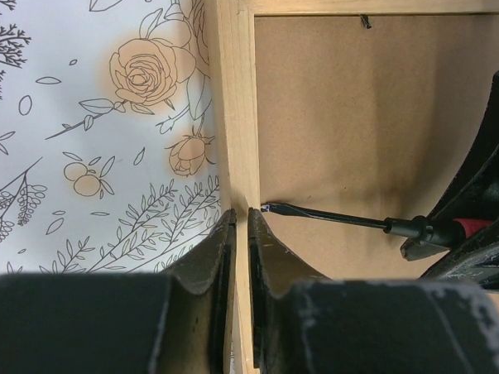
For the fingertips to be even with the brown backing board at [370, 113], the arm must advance 0.062 m.
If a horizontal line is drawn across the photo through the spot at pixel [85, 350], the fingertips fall above it.
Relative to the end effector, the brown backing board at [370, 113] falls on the right.
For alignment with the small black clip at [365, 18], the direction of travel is right.
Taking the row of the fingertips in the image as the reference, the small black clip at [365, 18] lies above it.
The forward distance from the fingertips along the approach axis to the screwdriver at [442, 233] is 0.013 m.
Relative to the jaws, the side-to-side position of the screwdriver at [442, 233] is 0.116 m to the right.
